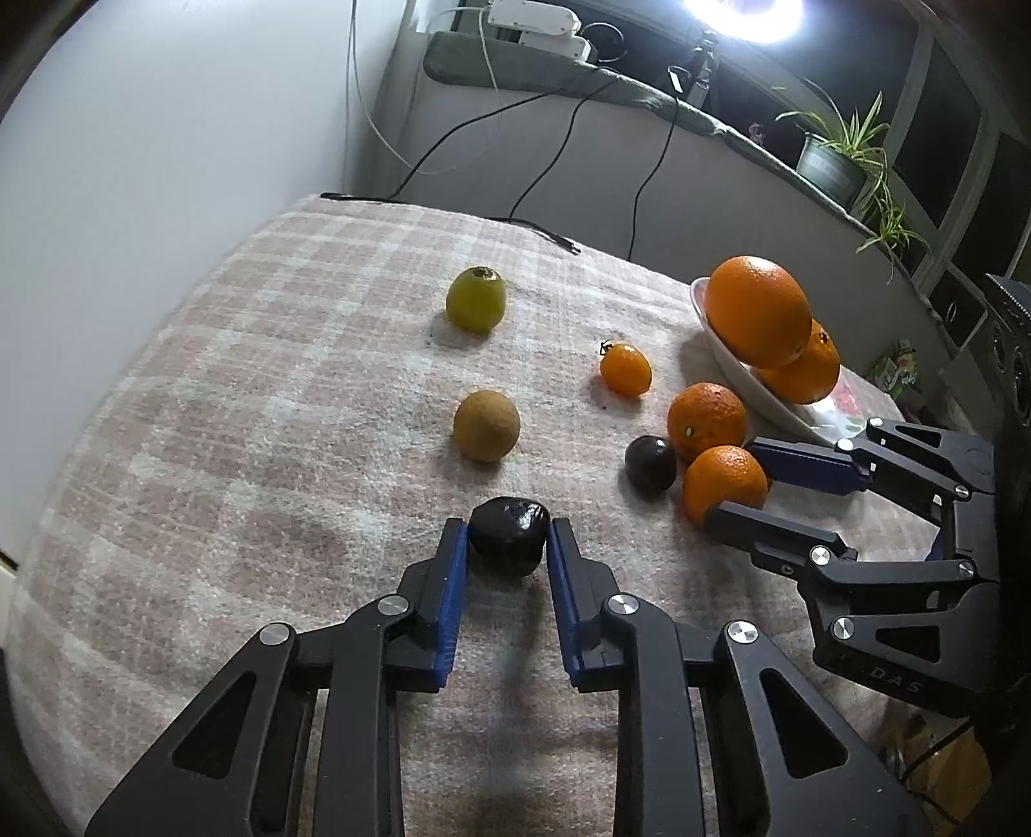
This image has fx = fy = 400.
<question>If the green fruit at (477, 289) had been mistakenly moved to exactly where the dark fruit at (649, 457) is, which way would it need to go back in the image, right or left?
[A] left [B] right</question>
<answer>[A]</answer>
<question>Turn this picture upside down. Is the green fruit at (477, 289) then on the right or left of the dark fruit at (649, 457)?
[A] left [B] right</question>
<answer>[B]</answer>
